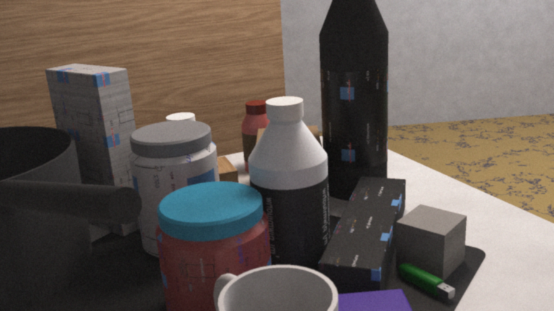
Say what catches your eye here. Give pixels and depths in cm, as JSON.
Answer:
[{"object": "jar", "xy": [209, 240], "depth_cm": 38.0}, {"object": "bottle", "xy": [292, 185], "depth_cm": 42.4}, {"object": "box", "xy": [96, 125], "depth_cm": 53.9}, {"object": "plug", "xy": [426, 281], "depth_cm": 44.1}]

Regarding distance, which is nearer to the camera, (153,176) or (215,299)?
(215,299)

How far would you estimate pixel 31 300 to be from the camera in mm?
459

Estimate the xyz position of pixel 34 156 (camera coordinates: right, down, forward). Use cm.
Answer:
(-26.1, 0.1, 58.4)

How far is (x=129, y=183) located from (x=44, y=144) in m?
0.101

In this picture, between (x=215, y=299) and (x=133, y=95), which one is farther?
(x=133, y=95)

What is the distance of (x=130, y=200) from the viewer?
315mm

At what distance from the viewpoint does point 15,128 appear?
0.577m

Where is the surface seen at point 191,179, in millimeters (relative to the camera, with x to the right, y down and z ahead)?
(-77, 22, 490)

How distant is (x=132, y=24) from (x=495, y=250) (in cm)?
70.9

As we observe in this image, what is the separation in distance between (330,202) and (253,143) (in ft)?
0.469

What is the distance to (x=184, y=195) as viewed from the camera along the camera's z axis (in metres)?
0.424

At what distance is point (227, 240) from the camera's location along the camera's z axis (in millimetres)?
383

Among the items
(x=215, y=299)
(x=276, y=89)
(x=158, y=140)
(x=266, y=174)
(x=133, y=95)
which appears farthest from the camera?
(x=276, y=89)

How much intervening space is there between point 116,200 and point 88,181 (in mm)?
295

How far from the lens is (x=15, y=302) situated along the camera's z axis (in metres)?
0.450

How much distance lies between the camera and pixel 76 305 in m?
0.457

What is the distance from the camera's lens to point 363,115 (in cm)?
59.1
